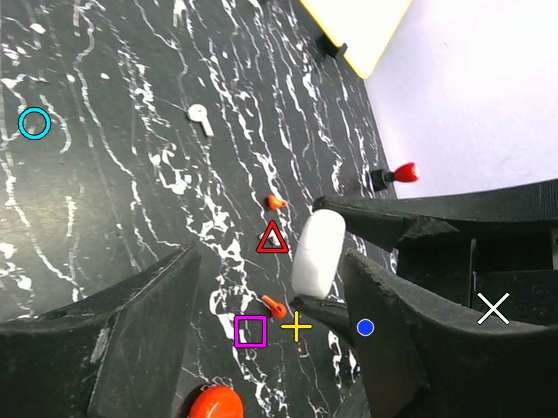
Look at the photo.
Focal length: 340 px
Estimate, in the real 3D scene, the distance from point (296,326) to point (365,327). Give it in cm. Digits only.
29.5

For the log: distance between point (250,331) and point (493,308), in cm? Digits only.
22.0

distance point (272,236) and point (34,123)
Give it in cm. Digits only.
23.8

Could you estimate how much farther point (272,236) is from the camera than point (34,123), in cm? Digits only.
15.8

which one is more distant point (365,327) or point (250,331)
point (250,331)

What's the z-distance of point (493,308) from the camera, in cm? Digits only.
17.0

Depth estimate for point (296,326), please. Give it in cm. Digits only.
38.7

